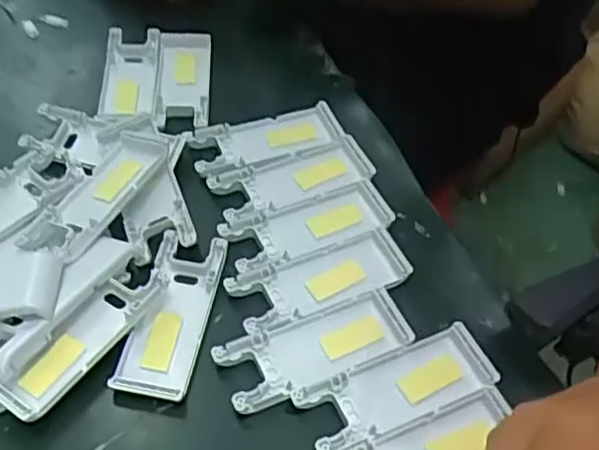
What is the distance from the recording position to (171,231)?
1.329 feet

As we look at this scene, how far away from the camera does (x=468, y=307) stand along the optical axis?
15.56 inches

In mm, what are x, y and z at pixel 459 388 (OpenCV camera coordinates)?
(85, 87, 361)

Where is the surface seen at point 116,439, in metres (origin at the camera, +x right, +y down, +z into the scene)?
(-0.092, 0.107, 0.335)

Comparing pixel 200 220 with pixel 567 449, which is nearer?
pixel 567 449

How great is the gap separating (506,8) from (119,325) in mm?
484

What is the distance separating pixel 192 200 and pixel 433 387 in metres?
0.183

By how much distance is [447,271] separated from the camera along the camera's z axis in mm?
411

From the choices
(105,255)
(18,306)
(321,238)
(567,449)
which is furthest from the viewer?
(321,238)

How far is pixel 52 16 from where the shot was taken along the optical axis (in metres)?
0.545

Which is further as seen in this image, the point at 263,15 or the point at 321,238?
the point at 263,15

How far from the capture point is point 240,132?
47.3 centimetres

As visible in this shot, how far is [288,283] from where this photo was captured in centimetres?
39.8

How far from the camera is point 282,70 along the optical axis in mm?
521

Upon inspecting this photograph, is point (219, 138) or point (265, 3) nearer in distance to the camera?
point (219, 138)

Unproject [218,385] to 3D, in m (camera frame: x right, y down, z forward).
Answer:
(-0.043, 0.085, 0.358)

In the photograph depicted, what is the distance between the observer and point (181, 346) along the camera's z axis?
0.367m

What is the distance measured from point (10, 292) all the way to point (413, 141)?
2.433 feet

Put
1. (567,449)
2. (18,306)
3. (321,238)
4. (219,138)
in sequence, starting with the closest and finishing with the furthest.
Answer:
1. (567,449)
2. (18,306)
3. (321,238)
4. (219,138)

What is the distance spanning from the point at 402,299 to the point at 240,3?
30.1 cm

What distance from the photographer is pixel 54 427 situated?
33.6 cm

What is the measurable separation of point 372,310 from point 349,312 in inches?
0.55

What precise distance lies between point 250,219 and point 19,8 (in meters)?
0.299
